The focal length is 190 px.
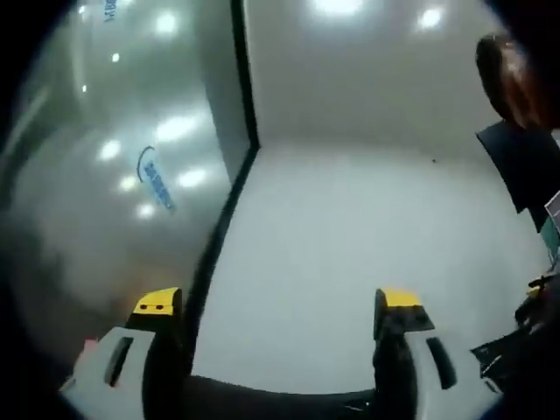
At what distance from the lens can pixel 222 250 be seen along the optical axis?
844 millimetres

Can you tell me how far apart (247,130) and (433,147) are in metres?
1.57

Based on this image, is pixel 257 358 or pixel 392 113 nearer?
pixel 257 358

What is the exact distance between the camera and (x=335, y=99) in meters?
1.11

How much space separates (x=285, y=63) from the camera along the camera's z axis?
3.153 ft

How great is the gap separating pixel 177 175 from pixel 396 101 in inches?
55.56

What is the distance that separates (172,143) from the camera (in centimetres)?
51.8

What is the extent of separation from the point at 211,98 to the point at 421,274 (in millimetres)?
1285

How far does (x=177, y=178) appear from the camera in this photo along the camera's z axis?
1.863ft

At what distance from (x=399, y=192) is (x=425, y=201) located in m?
0.20

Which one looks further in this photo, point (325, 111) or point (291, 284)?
point (325, 111)

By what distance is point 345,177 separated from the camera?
112.1cm

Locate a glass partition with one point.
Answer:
(131, 175)

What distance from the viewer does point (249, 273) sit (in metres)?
0.76

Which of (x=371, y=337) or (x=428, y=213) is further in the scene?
(x=428, y=213)

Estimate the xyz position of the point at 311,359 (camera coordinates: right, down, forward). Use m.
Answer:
(0.100, 0.542, 0.499)

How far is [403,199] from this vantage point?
37.30 inches

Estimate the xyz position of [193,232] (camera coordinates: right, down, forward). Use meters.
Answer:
(-0.369, 0.096, 0.689)
